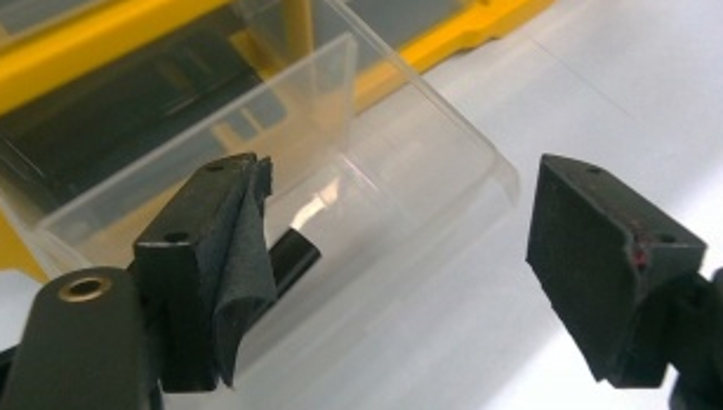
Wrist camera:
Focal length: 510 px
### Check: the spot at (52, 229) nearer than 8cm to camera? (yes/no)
no

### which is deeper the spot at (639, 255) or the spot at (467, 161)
the spot at (467, 161)

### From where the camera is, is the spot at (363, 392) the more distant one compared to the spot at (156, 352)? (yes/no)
yes

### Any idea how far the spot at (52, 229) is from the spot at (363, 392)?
approx. 13.5cm

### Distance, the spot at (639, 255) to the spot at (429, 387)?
approx. 15.8cm

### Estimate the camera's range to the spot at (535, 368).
approx. 22.3cm

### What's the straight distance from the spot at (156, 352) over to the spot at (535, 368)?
approx. 18.9cm

